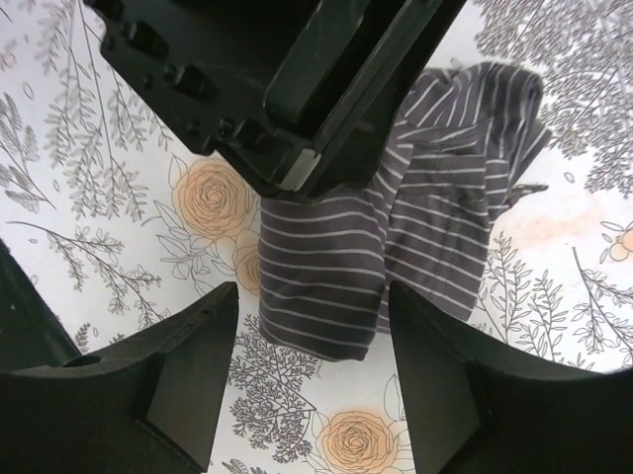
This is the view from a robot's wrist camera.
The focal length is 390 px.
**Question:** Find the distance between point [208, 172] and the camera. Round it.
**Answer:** It's 0.19 metres away.

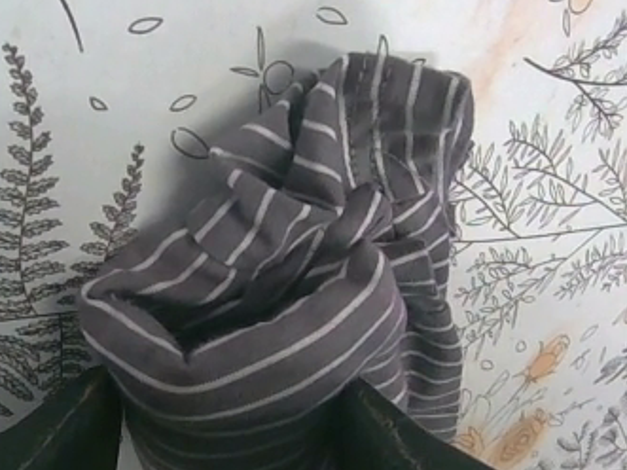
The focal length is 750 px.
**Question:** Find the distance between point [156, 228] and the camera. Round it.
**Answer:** It's 0.14 metres away.

